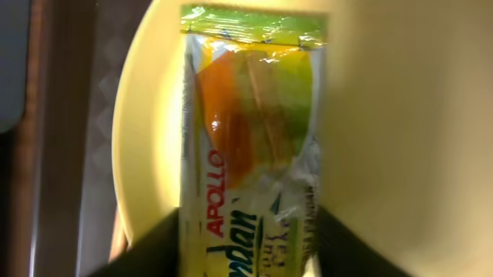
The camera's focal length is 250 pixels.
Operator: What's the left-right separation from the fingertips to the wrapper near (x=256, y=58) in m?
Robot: Right: 0.004 meters.
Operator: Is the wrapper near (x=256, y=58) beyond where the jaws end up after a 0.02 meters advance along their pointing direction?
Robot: No.
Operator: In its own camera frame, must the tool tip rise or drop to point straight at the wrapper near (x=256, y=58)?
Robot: Up.
